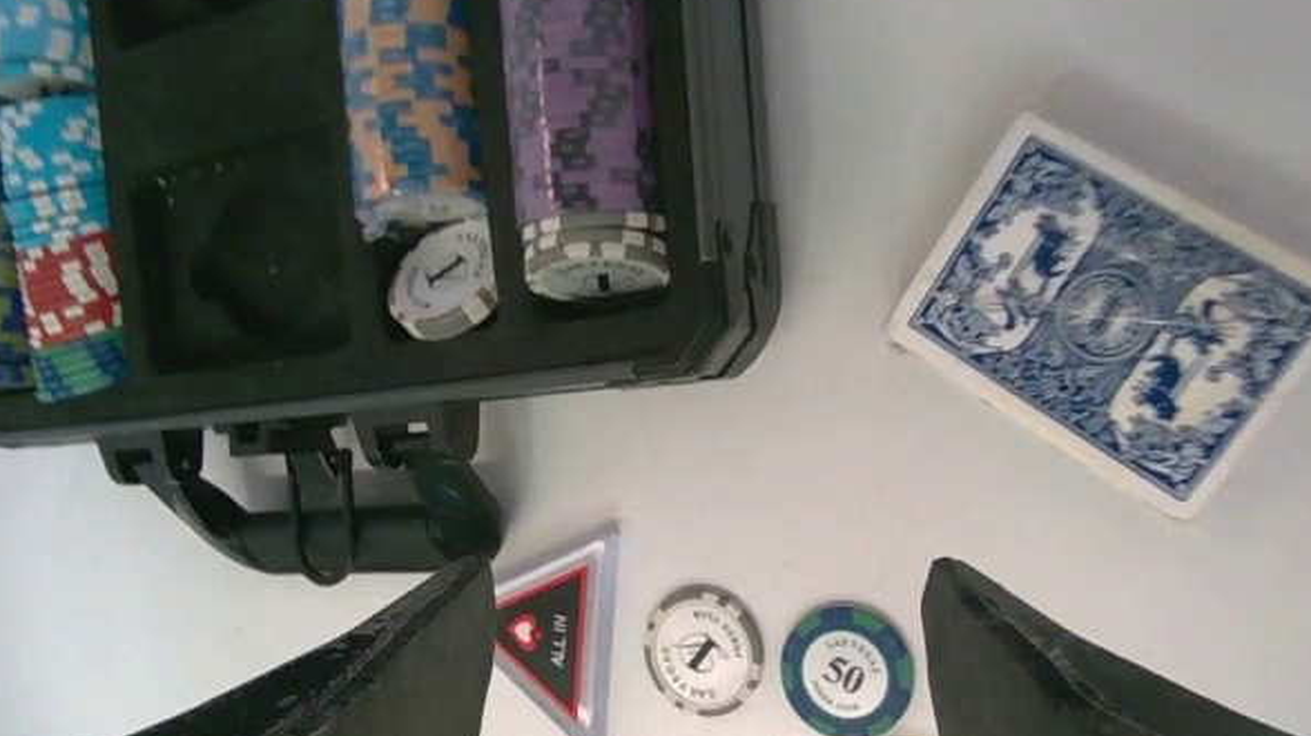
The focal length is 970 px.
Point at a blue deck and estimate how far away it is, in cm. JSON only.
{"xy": [1120, 311], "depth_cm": 22.8}
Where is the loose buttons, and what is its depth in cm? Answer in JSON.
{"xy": [703, 650], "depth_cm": 29.9}
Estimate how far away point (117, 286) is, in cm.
32.2
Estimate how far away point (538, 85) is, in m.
0.230
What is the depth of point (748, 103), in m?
0.253
